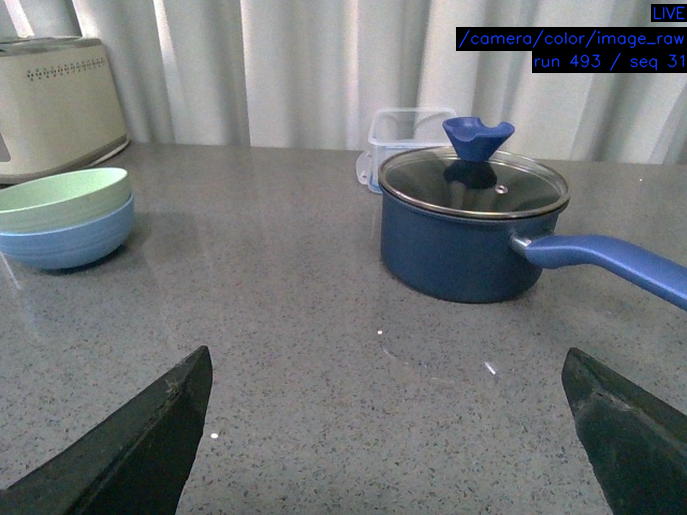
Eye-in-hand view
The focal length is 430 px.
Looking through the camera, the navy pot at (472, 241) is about 34 centimetres away.
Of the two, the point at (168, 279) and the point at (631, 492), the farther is the point at (168, 279).
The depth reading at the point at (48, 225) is 37 centimetres.
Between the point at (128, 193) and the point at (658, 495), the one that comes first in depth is the point at (658, 495).
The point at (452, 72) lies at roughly 68 centimetres from the camera.
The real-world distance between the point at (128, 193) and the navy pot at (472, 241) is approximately 34 centimetres.
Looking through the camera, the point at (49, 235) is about 37 centimetres away.
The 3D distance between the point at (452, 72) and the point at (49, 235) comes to 60 centimetres.
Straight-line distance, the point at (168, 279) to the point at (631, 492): 40 centimetres.
